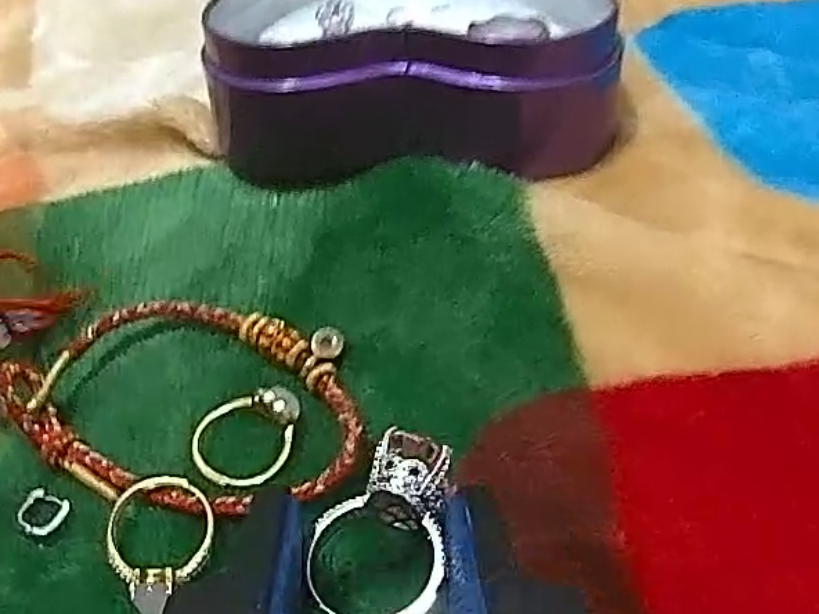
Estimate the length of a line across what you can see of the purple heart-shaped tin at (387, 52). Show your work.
True size ≈ 9.6 cm
Edges: (202, 59), (624, 44)
Size in pixels = √((624 − 202)² + (59 − 44)²) = 422 px
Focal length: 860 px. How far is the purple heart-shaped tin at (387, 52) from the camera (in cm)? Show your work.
Depth = focal length × true size / size in pixels = 860 × 9.6 / 422 = 19.6 cm
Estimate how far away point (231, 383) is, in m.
0.163
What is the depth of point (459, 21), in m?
0.216
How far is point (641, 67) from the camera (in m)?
0.218
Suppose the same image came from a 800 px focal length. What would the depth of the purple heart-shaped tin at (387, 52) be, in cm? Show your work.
Depth = focal length × true size / size in pixels = 800 × 9.6 / 422 = 18.2 cm
